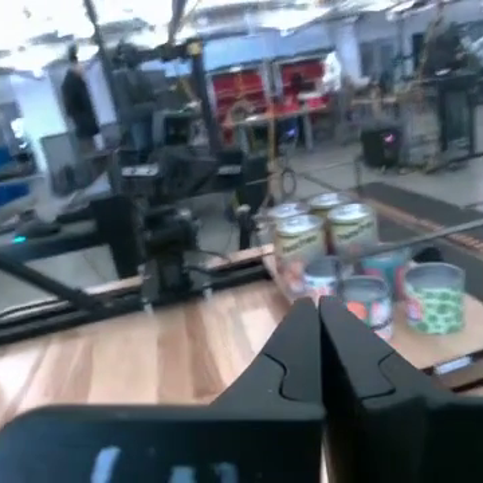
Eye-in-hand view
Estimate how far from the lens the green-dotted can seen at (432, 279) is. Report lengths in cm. About 47.8 cm
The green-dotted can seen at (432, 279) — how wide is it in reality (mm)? About 59 mm
